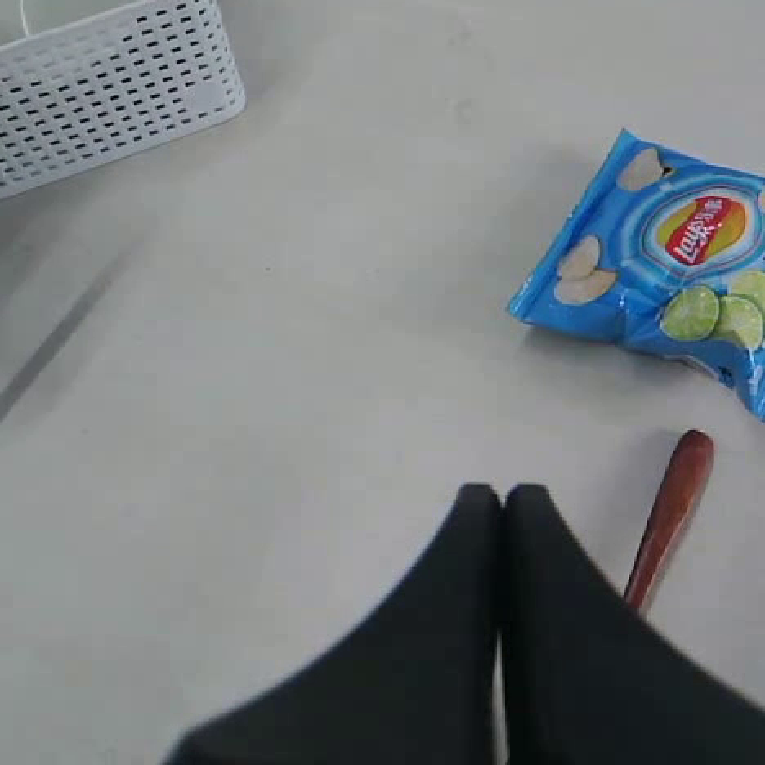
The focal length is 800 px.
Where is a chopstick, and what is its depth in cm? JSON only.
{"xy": [688, 469], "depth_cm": 34.1}
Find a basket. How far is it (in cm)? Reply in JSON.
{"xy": [64, 102], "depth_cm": 41.2}
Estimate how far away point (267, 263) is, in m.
0.417
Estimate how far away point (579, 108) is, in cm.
46.3
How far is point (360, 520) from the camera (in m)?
0.345
